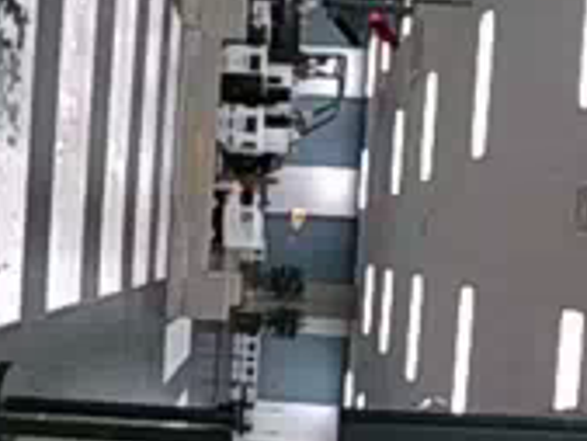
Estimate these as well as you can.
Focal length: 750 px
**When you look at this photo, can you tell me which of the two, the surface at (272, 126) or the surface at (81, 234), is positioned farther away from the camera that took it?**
the surface at (272, 126)

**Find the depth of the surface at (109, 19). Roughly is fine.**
13 feet

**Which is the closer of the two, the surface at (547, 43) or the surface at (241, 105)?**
the surface at (547, 43)

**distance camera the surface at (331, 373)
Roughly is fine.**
37 feet

